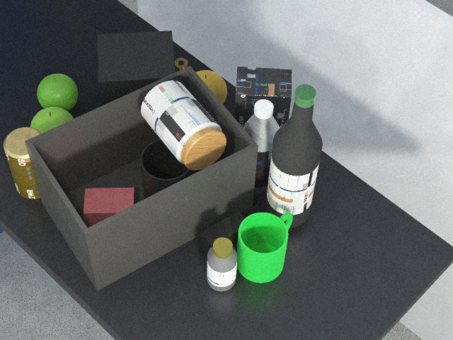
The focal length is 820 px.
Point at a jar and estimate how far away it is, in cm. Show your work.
Position in the image: (183, 125)
Endpoints: (151, 90), (214, 160)
Apparent span = sqrt((214 - 151)**2 + (160 - 90)**2) = 94 px
True span ~ 15.1 cm
Depth = focal length * true span / apparent span = 820 * 15.1 / 94 = 131.7 cm
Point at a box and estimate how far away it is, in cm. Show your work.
Position in the image: (132, 61)
Endpoints: (97, 69), (174, 65)
Apparent span = sqrt((174 - 97)**2 + (69 - 65)**2) = 77 px
True span ~ 13.7 cm
Depth = focal length * true span / apparent span = 820 * 13.7 / 77 = 145.9 cm
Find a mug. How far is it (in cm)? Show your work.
Position in the image: (262, 240)
Endpoints: (254, 281), (267, 213)
Apparent span = sqrt((267 - 254)**2 + (281 - 213)**2) = 69 px
True span ~ 11.2 cm
Depth = focal length * true span / apparent span = 820 * 11.2 / 69 = 133.1 cm
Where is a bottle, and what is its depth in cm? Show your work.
Position in the image: (295, 161)
Endpoints: (271, 151), (319, 160)
Apparent span = sqrt((319 - 271)**2 + (160 - 151)**2) = 49 px
True span ~ 7.5 cm
Depth = focal length * true span / apparent span = 820 * 7.5 / 49 = 125.5 cm
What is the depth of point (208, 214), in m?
1.343
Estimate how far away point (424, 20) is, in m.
1.561
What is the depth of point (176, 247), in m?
1.360
